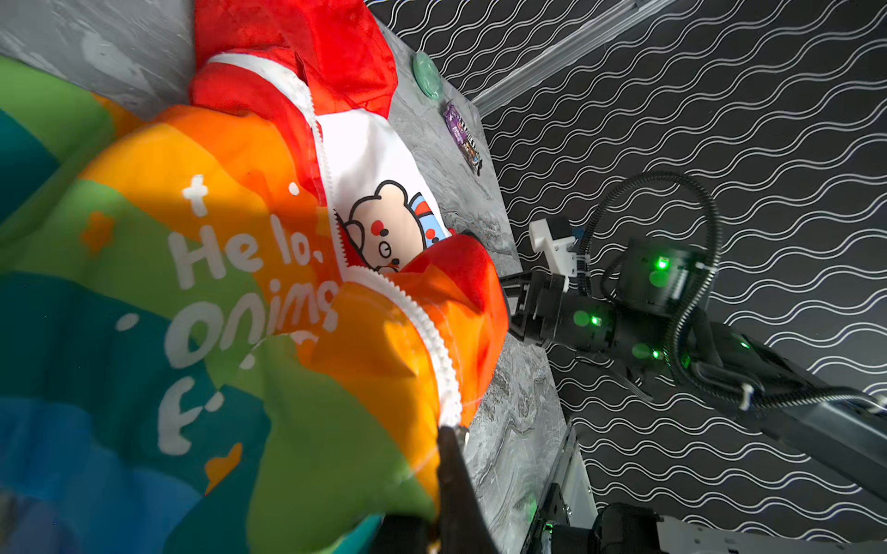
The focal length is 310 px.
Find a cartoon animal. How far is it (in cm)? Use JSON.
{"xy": [392, 227], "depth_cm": 26.4}
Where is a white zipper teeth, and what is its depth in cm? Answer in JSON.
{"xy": [441, 376], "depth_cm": 10.8}
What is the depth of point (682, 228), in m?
0.573
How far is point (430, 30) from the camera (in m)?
0.545
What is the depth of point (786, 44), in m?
0.497
